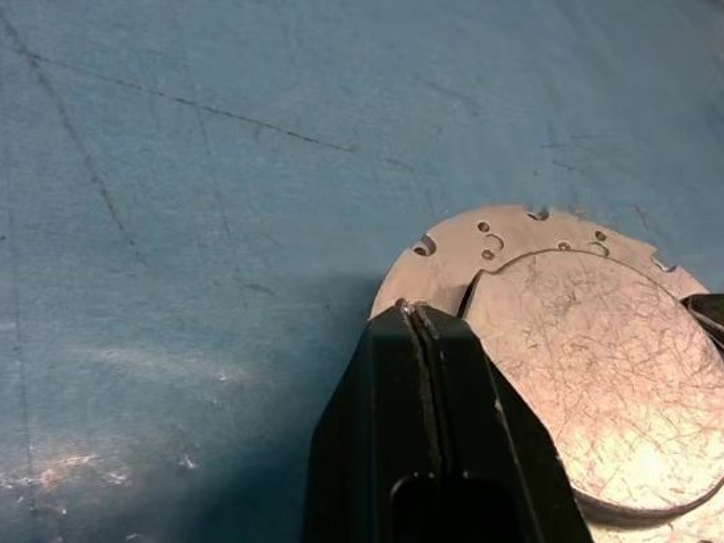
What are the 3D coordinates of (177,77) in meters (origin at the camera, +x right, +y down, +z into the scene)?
(-0.054, -0.057, 0.153)

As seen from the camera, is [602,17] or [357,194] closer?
[357,194]

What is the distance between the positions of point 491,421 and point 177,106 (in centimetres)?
12.6

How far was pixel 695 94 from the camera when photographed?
41.0cm

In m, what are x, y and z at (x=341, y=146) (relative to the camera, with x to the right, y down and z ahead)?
(-0.007, -0.041, 0.174)

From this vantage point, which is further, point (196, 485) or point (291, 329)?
point (291, 329)

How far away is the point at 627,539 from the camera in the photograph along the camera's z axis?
0.09 meters

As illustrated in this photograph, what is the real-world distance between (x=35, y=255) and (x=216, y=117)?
0.07 metres

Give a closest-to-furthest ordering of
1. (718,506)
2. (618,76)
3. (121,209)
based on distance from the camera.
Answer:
(718,506)
(121,209)
(618,76)

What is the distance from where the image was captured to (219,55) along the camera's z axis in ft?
0.55

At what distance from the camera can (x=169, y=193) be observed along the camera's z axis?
13.3 cm

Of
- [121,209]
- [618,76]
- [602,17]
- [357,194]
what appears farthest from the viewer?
[602,17]

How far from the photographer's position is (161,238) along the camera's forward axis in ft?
0.41

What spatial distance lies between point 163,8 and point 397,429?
0.16 m

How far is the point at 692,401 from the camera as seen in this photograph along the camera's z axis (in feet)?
0.34

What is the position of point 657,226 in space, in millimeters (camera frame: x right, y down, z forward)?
(151, -23, 264)

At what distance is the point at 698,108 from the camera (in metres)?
0.40

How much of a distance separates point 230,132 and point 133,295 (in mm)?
61

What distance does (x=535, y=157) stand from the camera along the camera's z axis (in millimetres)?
234

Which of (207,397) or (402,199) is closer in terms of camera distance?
(207,397)

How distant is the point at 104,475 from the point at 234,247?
0.199 ft

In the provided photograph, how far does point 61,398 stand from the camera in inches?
3.87

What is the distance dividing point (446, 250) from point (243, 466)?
0.213 feet
